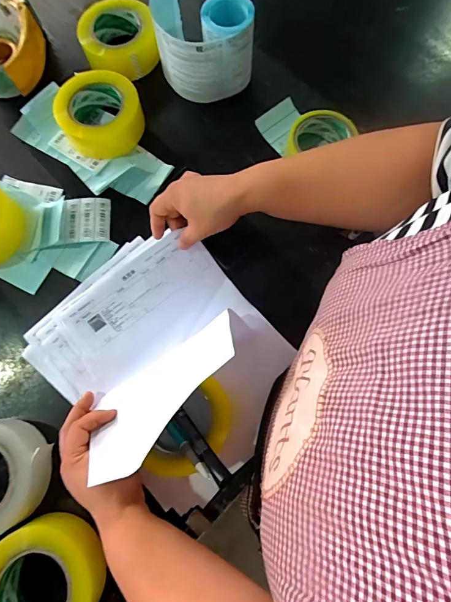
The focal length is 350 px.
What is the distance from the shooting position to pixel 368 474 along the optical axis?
186mm

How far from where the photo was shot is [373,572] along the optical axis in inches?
6.48

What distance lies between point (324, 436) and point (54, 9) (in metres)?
0.87

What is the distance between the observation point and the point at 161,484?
1.396 feet

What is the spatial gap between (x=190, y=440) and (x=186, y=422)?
2.1 centimetres

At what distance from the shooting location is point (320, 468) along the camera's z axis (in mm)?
211

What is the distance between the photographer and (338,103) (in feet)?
2.00

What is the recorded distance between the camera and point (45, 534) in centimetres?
38.6

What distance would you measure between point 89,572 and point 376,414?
37.4 centimetres

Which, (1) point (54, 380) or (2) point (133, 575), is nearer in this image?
(2) point (133, 575)

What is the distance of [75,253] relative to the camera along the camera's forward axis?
0.51 m

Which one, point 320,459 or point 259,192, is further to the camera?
point 259,192

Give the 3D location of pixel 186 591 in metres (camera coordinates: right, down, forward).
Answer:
(-0.033, 0.240, 0.297)

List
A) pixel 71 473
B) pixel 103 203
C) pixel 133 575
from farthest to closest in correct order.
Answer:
1. pixel 103 203
2. pixel 71 473
3. pixel 133 575

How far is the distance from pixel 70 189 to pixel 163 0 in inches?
12.70

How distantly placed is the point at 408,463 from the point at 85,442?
13.32 inches

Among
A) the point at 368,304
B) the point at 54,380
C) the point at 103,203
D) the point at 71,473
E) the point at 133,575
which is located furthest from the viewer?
the point at 103,203

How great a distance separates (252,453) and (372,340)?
276mm

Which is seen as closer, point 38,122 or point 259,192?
point 259,192

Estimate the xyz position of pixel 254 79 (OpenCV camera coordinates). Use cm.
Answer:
(5.0, -38.0, 60.3)

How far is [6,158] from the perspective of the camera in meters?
0.56

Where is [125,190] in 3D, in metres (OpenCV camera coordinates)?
(-0.153, -0.169, 0.536)

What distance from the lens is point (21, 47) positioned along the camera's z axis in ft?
1.82
